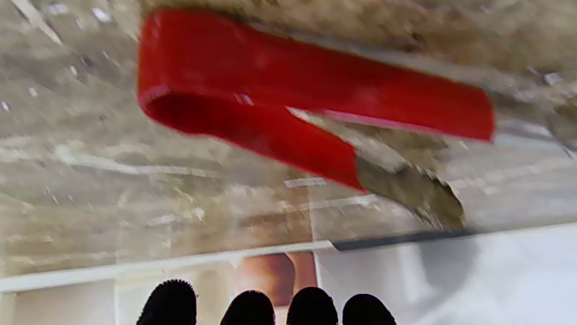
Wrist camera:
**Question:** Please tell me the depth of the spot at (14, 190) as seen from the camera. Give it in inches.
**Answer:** 9.2 in.

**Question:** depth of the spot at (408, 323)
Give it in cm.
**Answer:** 53.4 cm.

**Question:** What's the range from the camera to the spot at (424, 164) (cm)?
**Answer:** 24.8 cm.

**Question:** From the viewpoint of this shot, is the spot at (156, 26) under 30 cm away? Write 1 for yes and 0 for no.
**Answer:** 1

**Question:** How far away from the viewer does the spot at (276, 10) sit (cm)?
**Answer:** 11.6 cm.

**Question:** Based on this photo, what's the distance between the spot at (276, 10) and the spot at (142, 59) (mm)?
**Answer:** 38 mm.

